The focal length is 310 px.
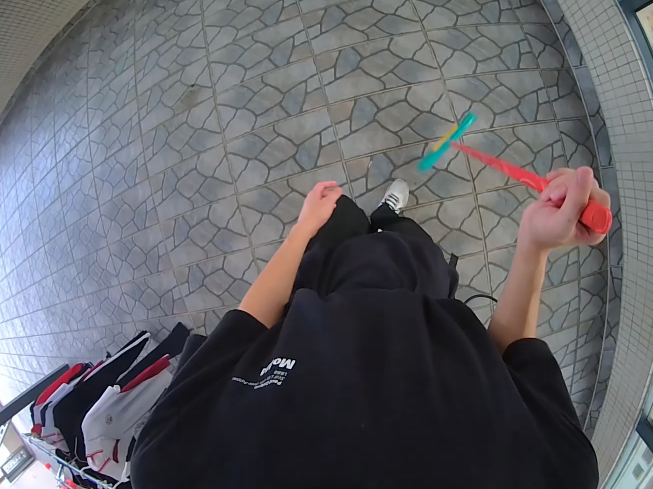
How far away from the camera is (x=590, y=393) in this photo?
4.532 ft

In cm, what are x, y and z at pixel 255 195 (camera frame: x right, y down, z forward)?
(-37.7, -26.0, 159.8)

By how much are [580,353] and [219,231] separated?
7.791ft

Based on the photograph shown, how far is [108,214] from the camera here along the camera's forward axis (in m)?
1.785

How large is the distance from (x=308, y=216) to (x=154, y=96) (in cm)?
166.5

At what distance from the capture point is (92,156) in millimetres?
1717

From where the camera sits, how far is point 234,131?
5.054ft

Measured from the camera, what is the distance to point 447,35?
1243 millimetres

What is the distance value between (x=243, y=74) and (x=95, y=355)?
270.0 cm

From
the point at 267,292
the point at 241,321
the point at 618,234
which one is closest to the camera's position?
the point at 241,321

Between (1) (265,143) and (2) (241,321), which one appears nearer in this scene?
(2) (241,321)

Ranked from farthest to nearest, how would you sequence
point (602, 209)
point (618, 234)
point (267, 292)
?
1. point (618, 234)
2. point (267, 292)
3. point (602, 209)

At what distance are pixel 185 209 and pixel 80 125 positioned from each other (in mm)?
1345

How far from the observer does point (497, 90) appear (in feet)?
4.190

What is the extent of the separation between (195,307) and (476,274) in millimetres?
1656

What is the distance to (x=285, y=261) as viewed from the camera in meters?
0.521

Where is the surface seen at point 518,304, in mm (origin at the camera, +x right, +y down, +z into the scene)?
(235, 73, 321)

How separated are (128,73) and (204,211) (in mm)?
1176

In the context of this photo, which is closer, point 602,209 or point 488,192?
point 602,209

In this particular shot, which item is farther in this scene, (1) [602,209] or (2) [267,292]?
(2) [267,292]

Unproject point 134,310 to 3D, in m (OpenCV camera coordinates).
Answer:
(-1.428, 0.475, 1.920)

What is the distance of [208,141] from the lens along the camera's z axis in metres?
1.576

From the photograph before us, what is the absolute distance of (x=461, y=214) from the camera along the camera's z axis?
4.695ft
